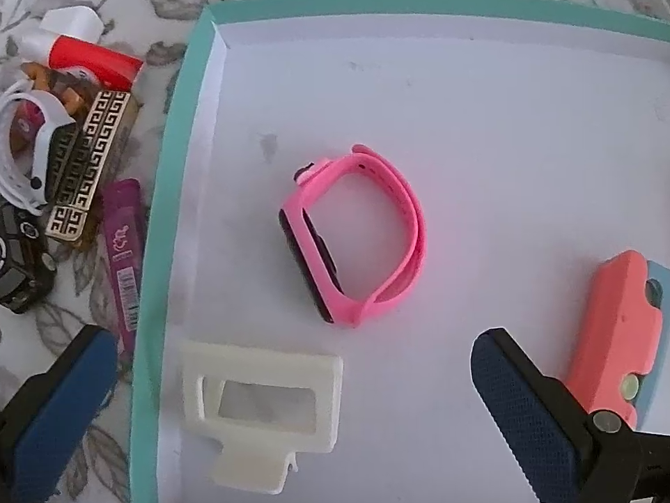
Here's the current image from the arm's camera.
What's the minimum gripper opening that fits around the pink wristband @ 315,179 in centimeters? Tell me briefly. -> Looks like 4.9 cm.
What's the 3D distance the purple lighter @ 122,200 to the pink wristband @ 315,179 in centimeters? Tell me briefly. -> Best guess: 8.9 cm.
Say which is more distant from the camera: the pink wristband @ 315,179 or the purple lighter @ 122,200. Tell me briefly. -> The more distant is the purple lighter.
